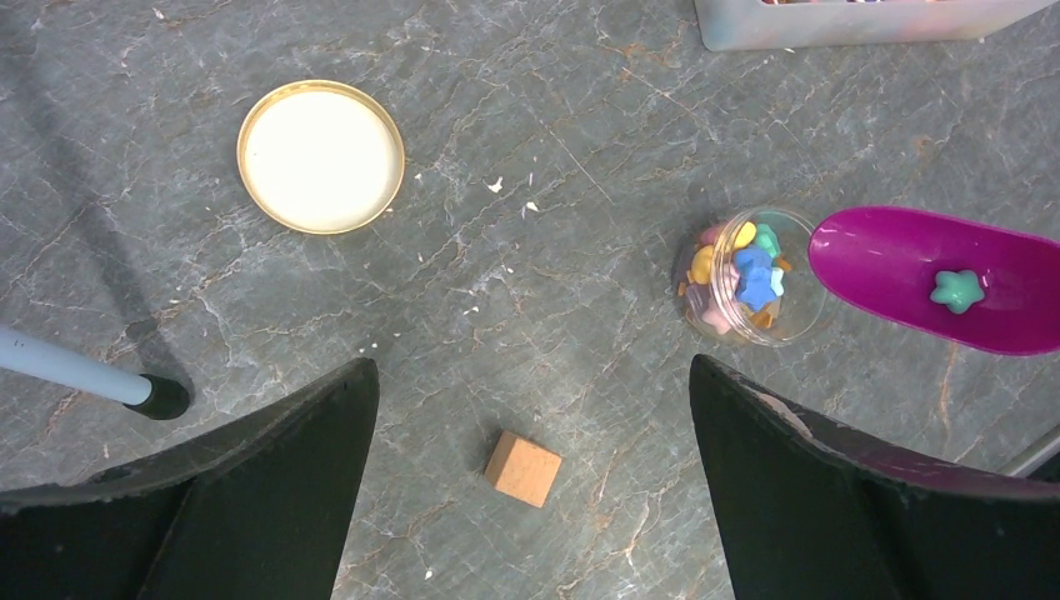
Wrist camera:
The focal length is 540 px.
the magenta scoop camera distance (mm): 290
the round gold-rimmed lid depth from viewpoint (mm): 306
the round gold-rimmed lid grasp width (mm): 87
